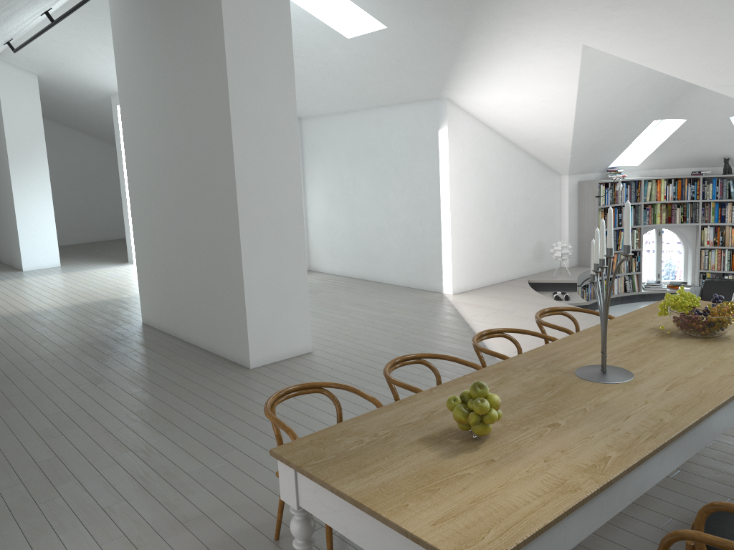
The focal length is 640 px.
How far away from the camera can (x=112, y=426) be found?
4730mm

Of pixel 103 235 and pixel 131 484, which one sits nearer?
pixel 131 484

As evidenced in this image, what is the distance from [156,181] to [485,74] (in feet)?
12.8

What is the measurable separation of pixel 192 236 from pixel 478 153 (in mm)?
4189

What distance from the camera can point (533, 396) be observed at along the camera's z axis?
111 inches

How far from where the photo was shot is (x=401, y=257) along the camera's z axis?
931 cm

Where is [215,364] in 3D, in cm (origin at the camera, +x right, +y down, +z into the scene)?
(-145, 104, 608)

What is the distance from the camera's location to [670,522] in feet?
10.4

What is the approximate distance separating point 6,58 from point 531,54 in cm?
1016

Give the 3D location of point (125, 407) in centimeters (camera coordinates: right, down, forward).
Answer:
(-194, 122, 511)

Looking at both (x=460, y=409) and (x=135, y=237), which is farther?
(x=135, y=237)

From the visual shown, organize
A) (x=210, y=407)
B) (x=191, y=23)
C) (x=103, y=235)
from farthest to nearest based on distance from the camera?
(x=103, y=235) > (x=191, y=23) > (x=210, y=407)

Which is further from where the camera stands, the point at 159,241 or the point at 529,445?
the point at 159,241

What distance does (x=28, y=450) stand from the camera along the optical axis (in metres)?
4.38

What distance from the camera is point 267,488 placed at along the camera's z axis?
12.2ft

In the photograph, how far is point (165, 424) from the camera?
15.5ft

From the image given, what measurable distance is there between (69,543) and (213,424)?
149cm

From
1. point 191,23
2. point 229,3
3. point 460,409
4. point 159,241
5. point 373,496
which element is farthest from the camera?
point 159,241

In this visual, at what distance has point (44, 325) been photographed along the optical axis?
8.02 meters

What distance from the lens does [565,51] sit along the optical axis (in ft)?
20.7

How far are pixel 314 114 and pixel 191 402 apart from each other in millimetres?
6304

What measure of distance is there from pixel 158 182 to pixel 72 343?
206 cm

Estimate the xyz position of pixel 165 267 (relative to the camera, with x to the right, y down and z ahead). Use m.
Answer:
(-2.26, 0.13, 7.13)
